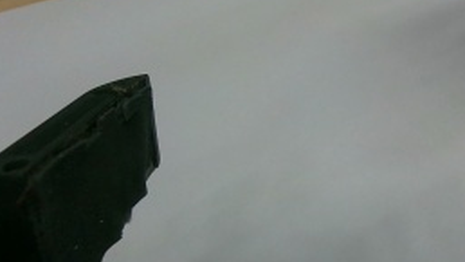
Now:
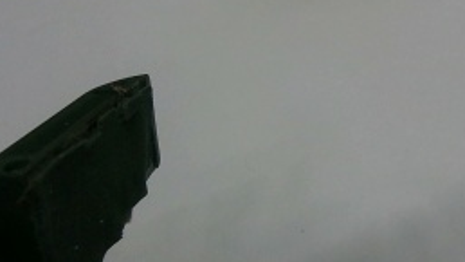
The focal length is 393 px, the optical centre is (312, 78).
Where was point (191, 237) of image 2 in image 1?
out of view
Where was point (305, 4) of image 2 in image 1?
[212, 58]
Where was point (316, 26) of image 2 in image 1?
[222, 87]
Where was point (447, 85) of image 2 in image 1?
[363, 155]
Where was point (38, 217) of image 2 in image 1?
on the gripper
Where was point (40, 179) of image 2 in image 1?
on the gripper
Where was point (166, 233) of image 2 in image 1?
out of view
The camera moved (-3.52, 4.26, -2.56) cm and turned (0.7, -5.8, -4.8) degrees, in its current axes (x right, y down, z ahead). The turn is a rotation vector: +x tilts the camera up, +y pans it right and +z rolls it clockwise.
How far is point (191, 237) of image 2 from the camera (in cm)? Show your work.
Match in image 1: out of view, so can't triangulate
Depth ≈ 16.2 cm
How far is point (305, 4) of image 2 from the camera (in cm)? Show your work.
Match in image 1: (212, 58)
Lens distortion: small
Without the rotation = (212, 58) rotated by (-0.7, 5.8, 4.8) degrees = (255, 57)
Disparity in y = 57 − 4 = 53 px
Pixels from centre = 57 − 78 = -21 px
Depth = (focal length × move down − pixels from centre × move ahead) ÷ disparity = (393 × 4.26 − (-21) × (-2.56)) ÷ 53 = (1674.18 − 53.76) ÷ 53 = 1620.42 ÷ 53 = 30.6 cm
